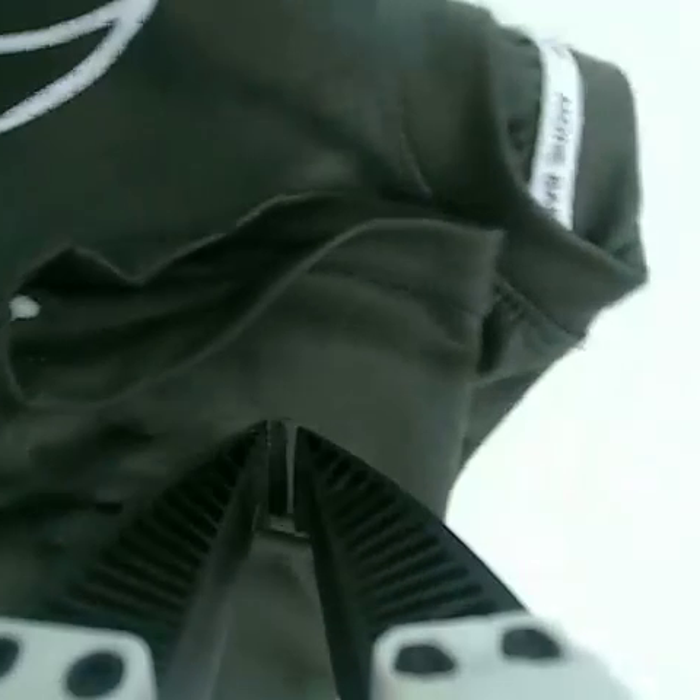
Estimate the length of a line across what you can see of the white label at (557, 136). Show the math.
Actual span: about 3.4 cm
Endpoints: (553, 217), (562, 45)
Span in the image = sqrt((562 - 553)^2 + (217 - 45)^2) = 172 px
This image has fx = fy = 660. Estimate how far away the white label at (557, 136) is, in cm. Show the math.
Distance = focal length * actual span / span in the image = 660 * 3.4 / 172 = 13.0 cm
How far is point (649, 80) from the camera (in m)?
0.155
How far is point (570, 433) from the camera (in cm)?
17.0
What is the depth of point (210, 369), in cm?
14.5
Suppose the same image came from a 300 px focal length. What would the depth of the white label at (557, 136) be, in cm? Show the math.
Distance = focal length * actual span / span in the image = 300 * 3.4 / 172 = 5.9 cm
